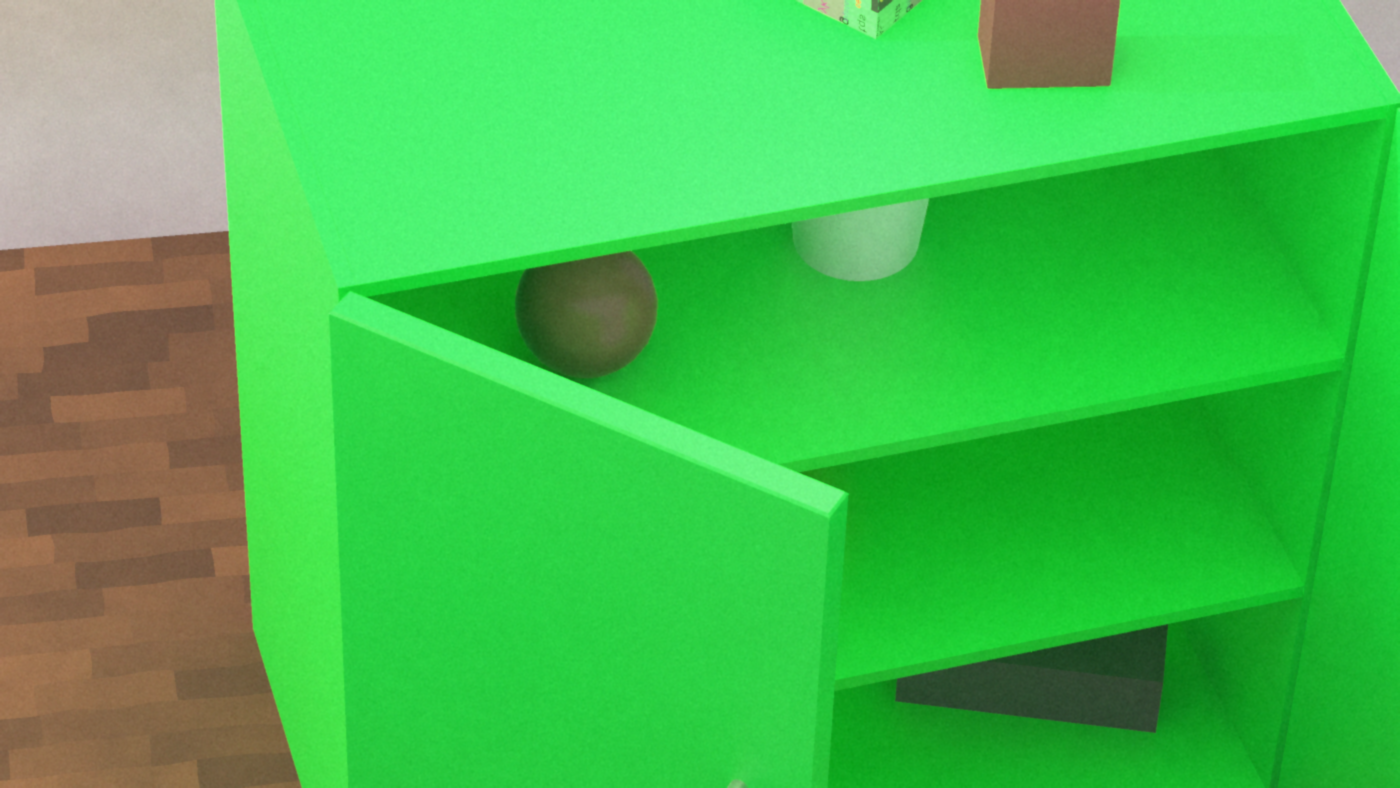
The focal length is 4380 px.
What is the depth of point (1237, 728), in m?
1.977
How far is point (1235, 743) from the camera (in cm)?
197.4
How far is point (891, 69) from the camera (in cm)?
168.8
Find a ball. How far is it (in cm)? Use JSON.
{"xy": [587, 313], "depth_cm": 171.1}
